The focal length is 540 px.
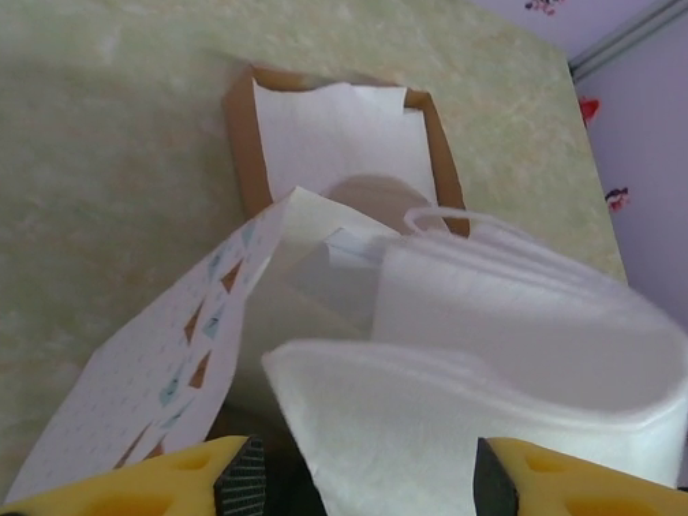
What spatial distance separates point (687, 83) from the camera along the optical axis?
793 millimetres

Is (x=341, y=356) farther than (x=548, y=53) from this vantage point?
No

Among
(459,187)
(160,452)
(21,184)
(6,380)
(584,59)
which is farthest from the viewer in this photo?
(584,59)

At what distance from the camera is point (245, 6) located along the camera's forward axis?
1.735 feet

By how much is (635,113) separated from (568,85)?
117 millimetres

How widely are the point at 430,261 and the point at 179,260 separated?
0.933 feet

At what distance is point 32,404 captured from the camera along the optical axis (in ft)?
1.082

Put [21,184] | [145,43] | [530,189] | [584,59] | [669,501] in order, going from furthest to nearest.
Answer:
[584,59] → [530,189] → [145,43] → [21,184] → [669,501]

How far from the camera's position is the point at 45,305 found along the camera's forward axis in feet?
1.152

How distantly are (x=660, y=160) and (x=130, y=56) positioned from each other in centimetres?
76.8

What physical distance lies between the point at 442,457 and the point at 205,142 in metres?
0.373

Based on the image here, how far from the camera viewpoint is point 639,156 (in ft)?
2.774

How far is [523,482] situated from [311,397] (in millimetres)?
86

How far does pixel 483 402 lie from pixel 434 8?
690mm

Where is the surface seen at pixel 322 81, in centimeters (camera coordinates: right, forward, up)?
(-2.1, 54.1, 17.7)

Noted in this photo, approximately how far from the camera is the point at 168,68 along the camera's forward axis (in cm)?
45.8

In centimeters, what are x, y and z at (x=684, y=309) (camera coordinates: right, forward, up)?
(50.5, 77.1, -7.6)

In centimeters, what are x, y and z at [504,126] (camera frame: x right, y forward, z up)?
(21.7, 71.9, 17.8)

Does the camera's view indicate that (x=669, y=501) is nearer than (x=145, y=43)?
Yes

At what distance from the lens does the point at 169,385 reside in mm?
161

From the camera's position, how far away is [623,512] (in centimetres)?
6.8

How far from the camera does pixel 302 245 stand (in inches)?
6.42

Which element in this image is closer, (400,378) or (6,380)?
(400,378)
